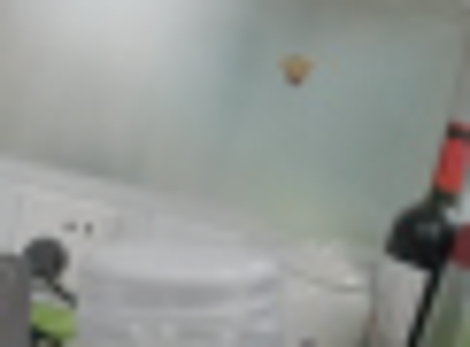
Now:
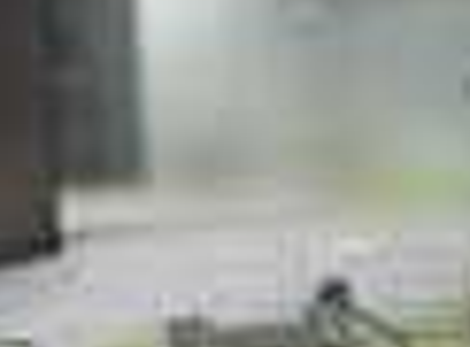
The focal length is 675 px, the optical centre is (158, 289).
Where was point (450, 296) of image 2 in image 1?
hidden
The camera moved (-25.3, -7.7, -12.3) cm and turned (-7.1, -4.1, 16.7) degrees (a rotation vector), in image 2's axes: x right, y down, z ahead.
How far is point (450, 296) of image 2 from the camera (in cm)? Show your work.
In image 1: hidden, so can't triangulate
Estimated depth ≈ 72.8 cm
